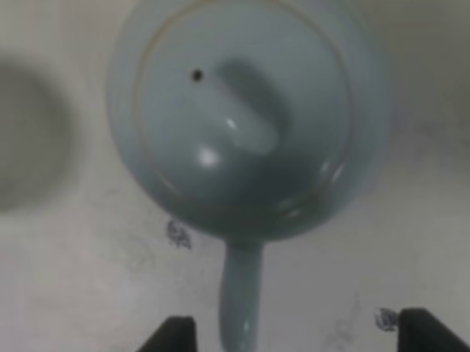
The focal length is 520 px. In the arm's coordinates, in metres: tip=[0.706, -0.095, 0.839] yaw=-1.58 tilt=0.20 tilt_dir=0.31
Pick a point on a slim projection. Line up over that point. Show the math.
Slim projection: at (239, 298)
Spot straight below the gripper: (288, 243)
Error right in the picture ≈ -0.019 m
Error up in the picture ≈ -0.022 m
Picture right, in the arm's axes = (cos(yaw), sin(yaw)) = (cos(-1.58), sin(-1.58)) = (-0.009, -1.000)
Picture up, in the arm's axes = (-sin(yaw), cos(yaw)) = (1.000, -0.009)
Move = error right × picture right + error up × picture up = -0.019 × (-0.009, -1.000) + (-0.022) × (1.000, -0.009) = (-0.022, 0.019) m
Goal = tip + move = (0.706, -0.095) + (-0.022, 0.019) = (0.684, -0.076) m
Length of the move = √((-0.022)² + 0.019²) = 0.029 m
Lined up before moving (within 0.02 m)? 0.029 ≥ 0.02, so no
